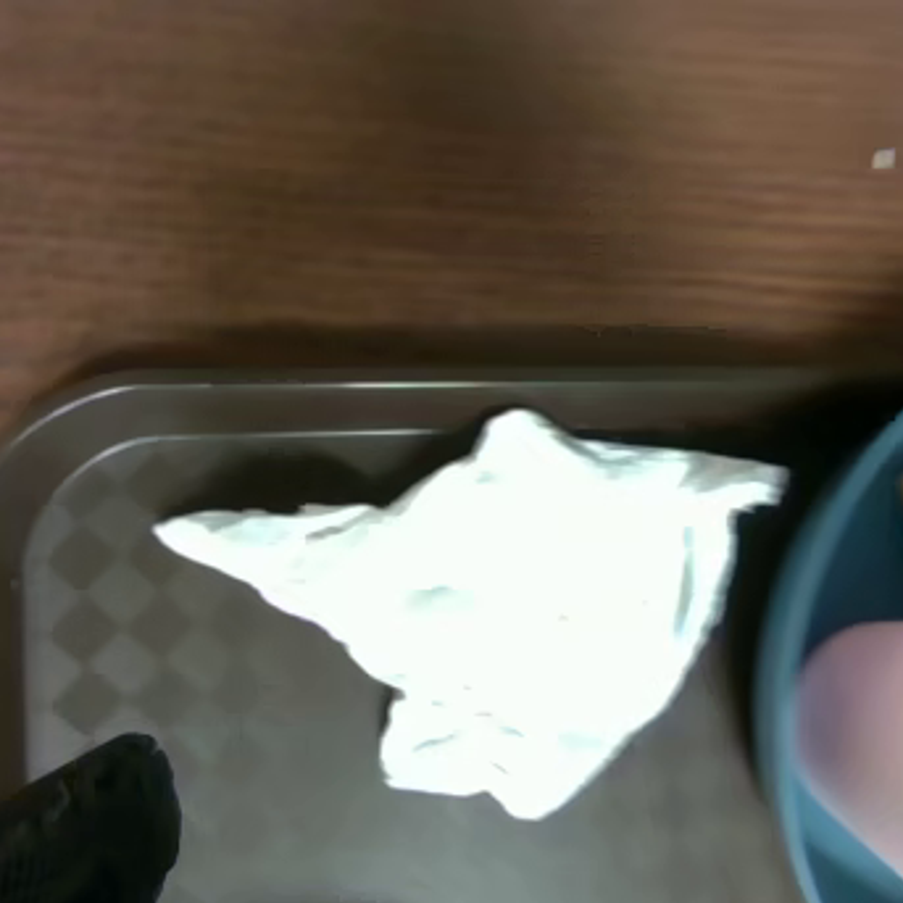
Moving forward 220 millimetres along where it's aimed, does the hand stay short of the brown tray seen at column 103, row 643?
No.
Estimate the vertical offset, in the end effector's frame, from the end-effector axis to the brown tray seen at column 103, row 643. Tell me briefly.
Move the gripper 57 millimetres down.
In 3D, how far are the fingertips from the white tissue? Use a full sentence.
Measured at the fingertips, my distance to the white tissue is 125 millimetres.
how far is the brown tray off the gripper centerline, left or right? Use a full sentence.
The left/right displacement of the brown tray relative to the tool tip is 113 millimetres left.
